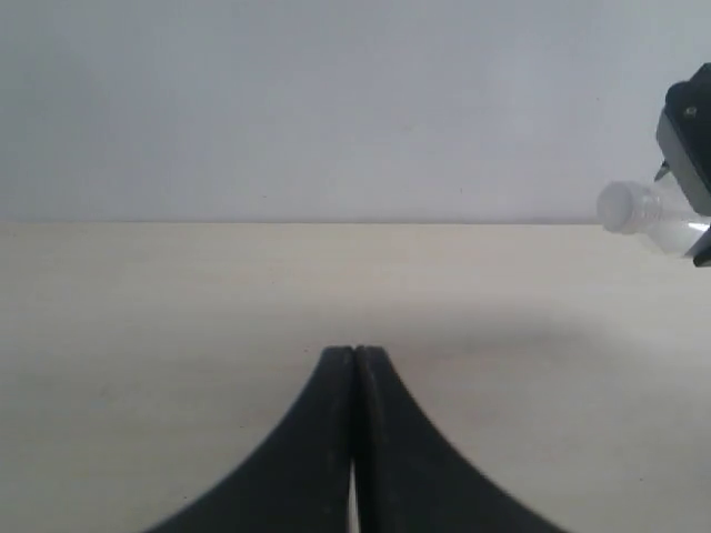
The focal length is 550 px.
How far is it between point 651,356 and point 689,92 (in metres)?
0.249

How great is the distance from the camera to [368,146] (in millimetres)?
659

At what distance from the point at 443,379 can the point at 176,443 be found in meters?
0.199

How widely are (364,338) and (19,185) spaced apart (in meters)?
0.473

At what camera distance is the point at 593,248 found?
0.658 metres

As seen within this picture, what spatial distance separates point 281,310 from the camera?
1.688 feet

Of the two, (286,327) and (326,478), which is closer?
(326,478)

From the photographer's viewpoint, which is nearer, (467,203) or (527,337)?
(527,337)

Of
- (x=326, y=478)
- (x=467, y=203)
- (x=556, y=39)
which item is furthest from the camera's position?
(x=467, y=203)

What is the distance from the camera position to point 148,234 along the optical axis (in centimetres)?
65.8

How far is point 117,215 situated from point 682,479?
0.631m

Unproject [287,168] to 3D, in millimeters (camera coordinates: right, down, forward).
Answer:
(-81, -90, 666)

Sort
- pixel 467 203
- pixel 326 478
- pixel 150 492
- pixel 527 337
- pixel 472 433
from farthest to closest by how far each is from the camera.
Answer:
pixel 467 203
pixel 527 337
pixel 472 433
pixel 150 492
pixel 326 478

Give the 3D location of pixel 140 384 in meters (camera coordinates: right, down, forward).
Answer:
(-0.162, 0.109, 0.420)

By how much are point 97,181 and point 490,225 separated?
491 mm

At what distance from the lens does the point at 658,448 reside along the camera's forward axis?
0.364 metres

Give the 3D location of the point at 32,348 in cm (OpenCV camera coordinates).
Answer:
(-26.6, 8.8, 45.9)

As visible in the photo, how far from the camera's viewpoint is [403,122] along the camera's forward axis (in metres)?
0.648

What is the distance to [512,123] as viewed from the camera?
65.8 cm

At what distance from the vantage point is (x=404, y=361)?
0.445 metres

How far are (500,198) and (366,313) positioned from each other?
0.964ft

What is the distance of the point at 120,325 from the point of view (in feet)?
1.604

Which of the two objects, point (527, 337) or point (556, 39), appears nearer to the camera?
point (527, 337)
